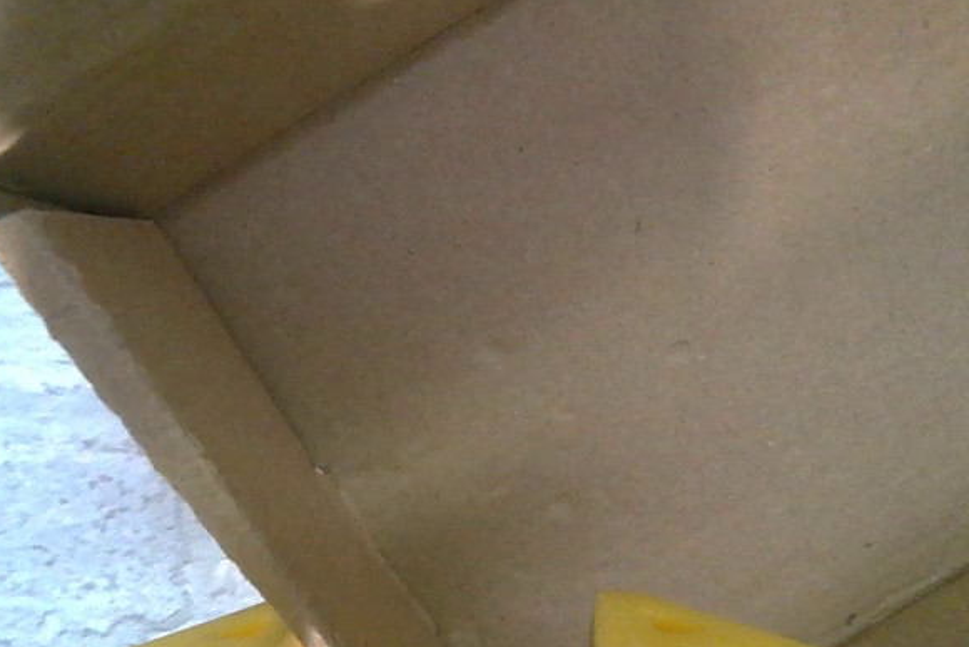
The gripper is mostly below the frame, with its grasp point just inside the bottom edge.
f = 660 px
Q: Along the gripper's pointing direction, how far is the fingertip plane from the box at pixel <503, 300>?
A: 3.6 cm forward.
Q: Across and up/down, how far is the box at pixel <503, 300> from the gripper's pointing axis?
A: 0.8 cm right; 3.7 cm up.
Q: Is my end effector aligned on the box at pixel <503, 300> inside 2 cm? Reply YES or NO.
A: NO
